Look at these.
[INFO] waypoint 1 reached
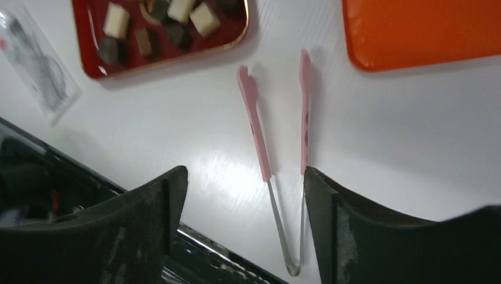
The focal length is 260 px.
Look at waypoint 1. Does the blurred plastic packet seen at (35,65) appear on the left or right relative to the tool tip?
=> left
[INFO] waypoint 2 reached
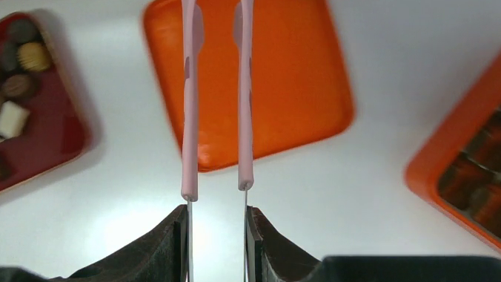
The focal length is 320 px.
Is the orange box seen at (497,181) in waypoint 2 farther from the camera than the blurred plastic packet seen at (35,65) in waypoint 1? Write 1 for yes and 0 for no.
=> 0
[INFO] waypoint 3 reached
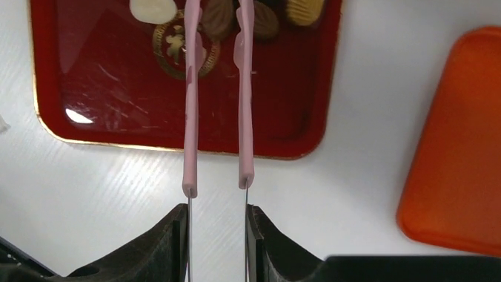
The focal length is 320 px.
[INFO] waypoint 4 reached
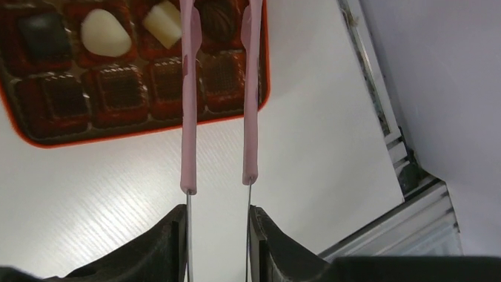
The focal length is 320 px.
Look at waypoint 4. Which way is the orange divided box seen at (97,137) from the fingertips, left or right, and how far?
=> left by 0.091 m
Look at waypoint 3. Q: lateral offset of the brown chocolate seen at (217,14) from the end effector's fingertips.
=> left by 0.006 m
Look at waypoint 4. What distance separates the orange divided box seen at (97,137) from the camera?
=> 0.230 m
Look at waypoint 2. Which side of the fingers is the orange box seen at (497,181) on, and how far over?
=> right by 0.241 m
